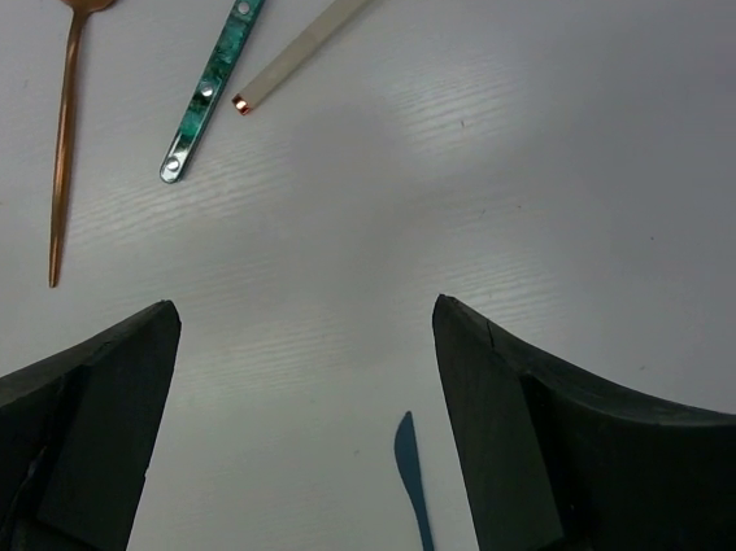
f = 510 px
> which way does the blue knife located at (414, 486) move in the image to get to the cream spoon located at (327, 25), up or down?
up
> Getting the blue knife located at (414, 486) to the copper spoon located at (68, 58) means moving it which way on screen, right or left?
left
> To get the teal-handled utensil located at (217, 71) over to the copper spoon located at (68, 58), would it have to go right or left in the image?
left
